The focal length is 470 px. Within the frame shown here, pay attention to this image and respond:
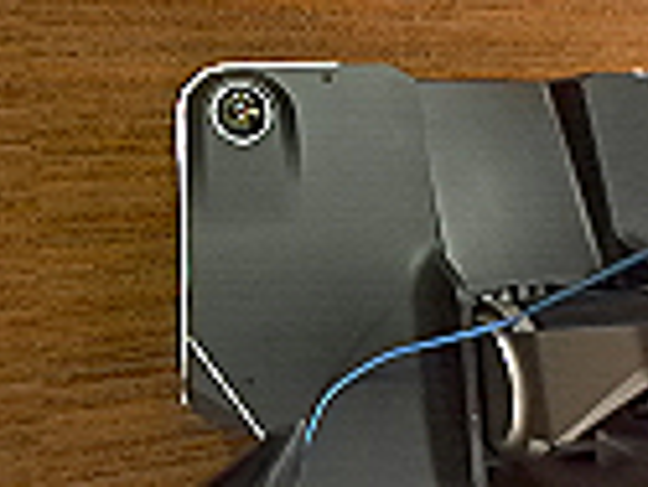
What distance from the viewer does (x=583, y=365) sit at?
29.1cm

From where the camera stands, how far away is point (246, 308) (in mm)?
402

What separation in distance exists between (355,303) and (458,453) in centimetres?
15.0

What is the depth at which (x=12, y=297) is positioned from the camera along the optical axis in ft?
2.159

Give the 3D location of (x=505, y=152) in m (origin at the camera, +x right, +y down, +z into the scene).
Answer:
(0.197, -0.099, 0.495)

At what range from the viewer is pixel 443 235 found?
457 millimetres

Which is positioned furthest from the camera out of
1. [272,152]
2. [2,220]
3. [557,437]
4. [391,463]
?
[2,220]

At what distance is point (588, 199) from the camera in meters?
0.492

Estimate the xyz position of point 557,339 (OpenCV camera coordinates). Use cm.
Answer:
(15.8, 6.5, 30.5)

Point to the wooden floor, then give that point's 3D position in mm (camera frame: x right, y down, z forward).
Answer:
(49, 261), at (-366, 24, 668)

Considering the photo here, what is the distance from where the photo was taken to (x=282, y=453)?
0.354 ft

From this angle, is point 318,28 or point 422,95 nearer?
point 422,95

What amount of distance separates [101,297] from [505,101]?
22.82 inches

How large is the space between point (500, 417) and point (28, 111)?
704 mm

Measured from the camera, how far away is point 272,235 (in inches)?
16.42

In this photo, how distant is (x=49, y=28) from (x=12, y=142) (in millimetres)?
170

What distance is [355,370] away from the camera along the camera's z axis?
0.393 m

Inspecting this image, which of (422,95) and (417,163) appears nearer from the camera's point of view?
(417,163)
